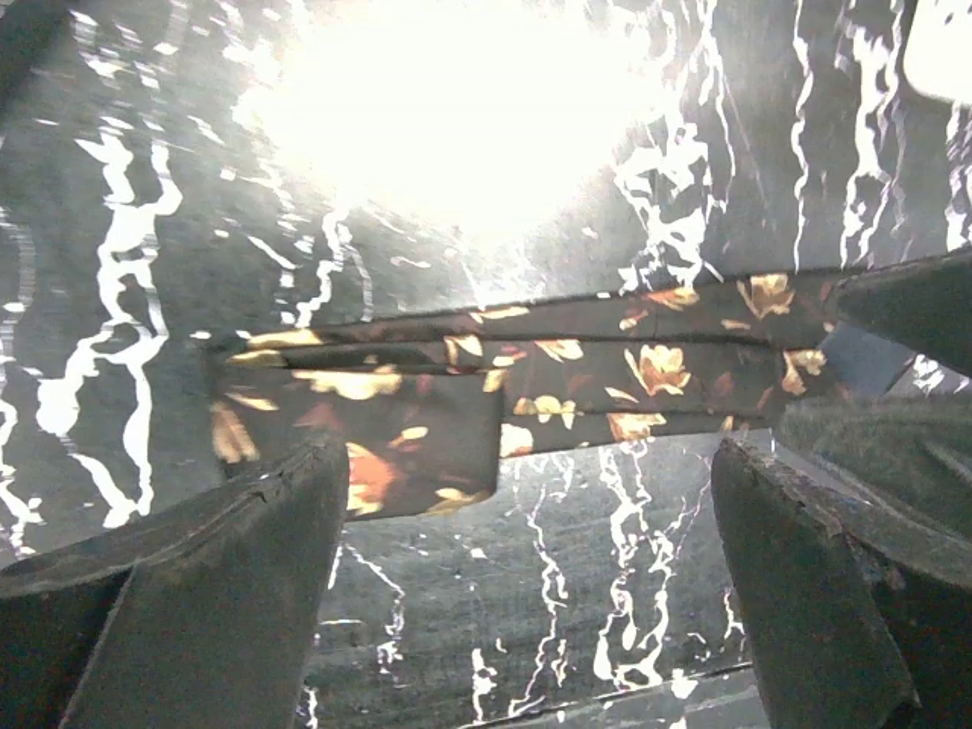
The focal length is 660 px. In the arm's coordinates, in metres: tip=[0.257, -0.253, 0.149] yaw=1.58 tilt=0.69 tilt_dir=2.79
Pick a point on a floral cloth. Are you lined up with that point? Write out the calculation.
Floral cloth: pixel (448, 391)
Where the gripper would land if lowered straight down: (441, 339)
Offset right in the image ≈ -0.004 m
Offset up in the image ≈ -0.010 m
Image right, in the arm's axes = (cos(yaw), sin(yaw)) = (cos(1.58), sin(1.58)) = (-0.009, 1.000)
Image up, in the arm's axes = (-sin(yaw), cos(yaw)) = (-1.000, -0.009)
Move = offset right * image right + offset up * image up = -0.004 * (-0.009, 1.000) + (-0.010) * (-1.000, -0.009) = (0.010, -0.004) m
Target = tip + move = (0.257, -0.253) + (0.010, -0.004) = (0.267, -0.257) m
Distance to move = sqrt(0.010^2 + (-0.004)^2) = 0.011 m
Lined up (within 0.02 m)? 0.011 < 0.02, so yes
